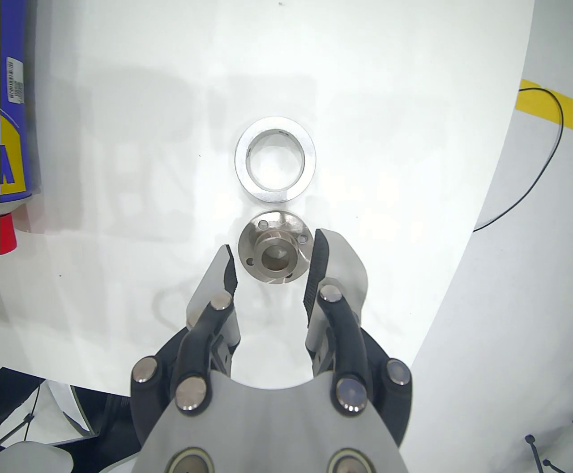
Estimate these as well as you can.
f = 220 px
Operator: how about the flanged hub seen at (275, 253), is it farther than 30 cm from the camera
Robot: No
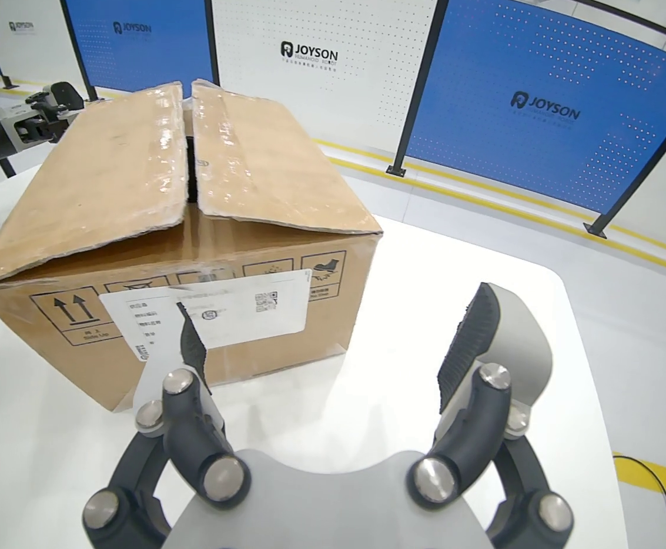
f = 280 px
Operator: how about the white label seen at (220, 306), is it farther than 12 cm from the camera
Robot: Yes
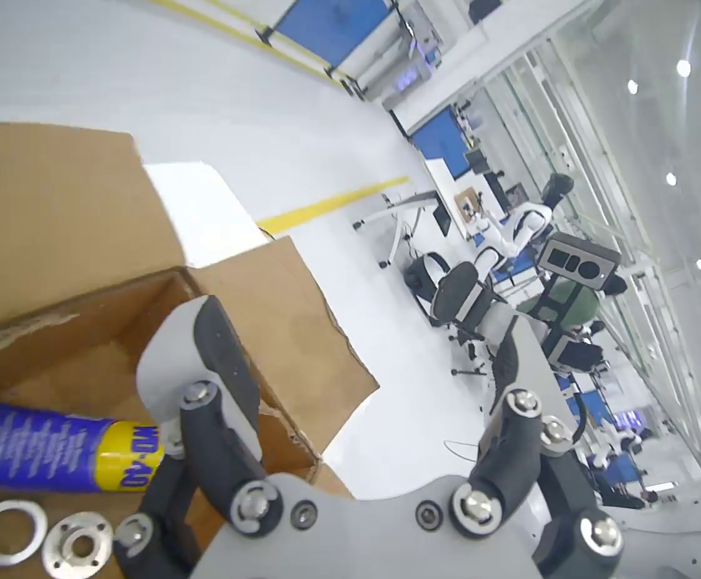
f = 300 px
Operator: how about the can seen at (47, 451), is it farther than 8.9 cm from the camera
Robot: Yes
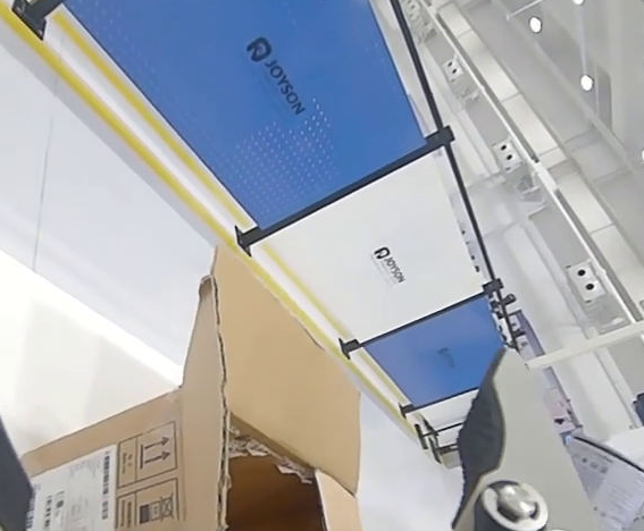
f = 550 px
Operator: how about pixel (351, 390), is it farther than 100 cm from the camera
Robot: No
